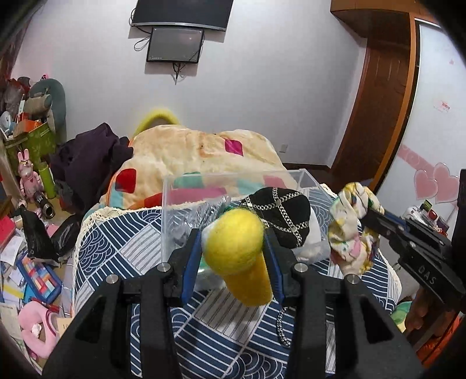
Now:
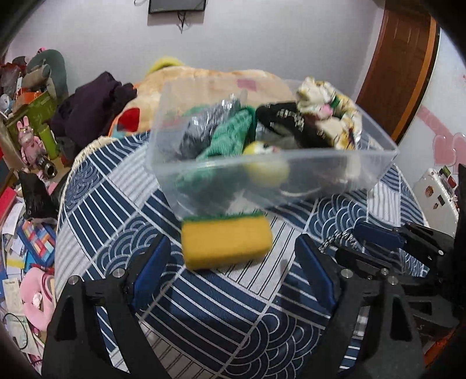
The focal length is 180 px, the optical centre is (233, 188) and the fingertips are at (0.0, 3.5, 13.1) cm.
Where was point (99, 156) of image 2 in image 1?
[108, 228]
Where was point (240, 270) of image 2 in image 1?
[224, 325]
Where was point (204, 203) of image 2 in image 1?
[203, 285]
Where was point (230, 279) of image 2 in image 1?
[217, 331]
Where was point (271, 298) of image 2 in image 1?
[245, 343]
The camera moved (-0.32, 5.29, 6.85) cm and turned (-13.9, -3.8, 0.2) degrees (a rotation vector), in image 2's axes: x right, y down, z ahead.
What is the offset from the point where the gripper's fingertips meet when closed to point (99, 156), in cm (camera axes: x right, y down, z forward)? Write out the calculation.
In image 1: (108, 228)
Lens distortion: too large to triangulate
Depth ≈ 20.2 cm
Right of the camera ≈ -19.3 cm
Down from the camera ≈ -4.6 cm
Offset = (right, down, depth) - fingertips = (-19.3, -4.6, 20.2) - (0.0, 3.5, 13.1) = (-19.3, -8.1, 7.1) cm
Would the fingertips close on that exact spot? no
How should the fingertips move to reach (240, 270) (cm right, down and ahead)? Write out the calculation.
In image 1: (224, 325)
Lens distortion: too large to triangulate
Depth ≈ 13.4 cm
Right of the camera ≈ 0.6 cm
Down from the camera ≈ 6.6 cm
Offset = (right, down, depth) - fingertips = (0.6, 6.6, 13.4) - (0.0, 3.5, 13.1) = (0.6, 3.1, 0.3) cm
Would the fingertips close on that exact spot? no
